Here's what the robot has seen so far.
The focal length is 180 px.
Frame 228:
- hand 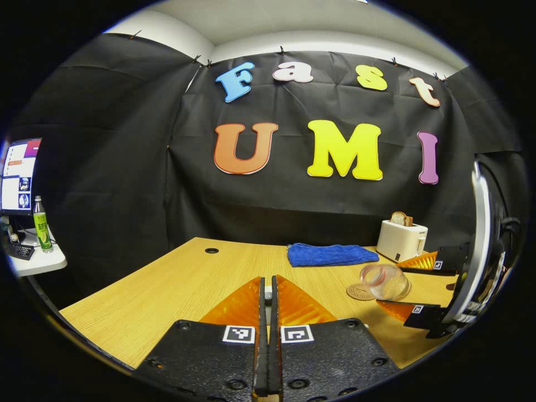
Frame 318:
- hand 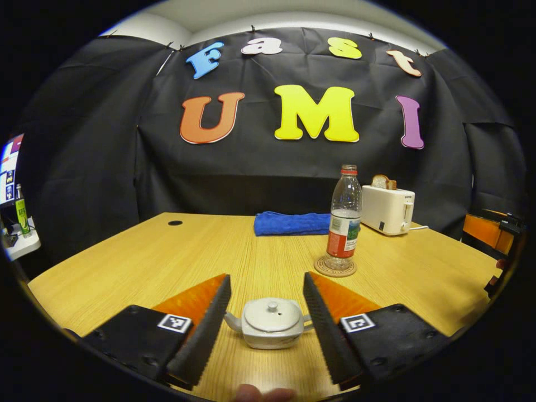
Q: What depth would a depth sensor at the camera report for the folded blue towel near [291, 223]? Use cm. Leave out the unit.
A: 52.6
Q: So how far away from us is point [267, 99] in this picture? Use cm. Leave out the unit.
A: 61.9
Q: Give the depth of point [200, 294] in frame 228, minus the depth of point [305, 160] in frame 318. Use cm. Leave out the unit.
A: -31.0
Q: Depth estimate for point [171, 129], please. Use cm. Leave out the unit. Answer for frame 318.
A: 65.3
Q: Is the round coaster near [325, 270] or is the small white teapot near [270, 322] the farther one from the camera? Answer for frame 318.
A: round coaster
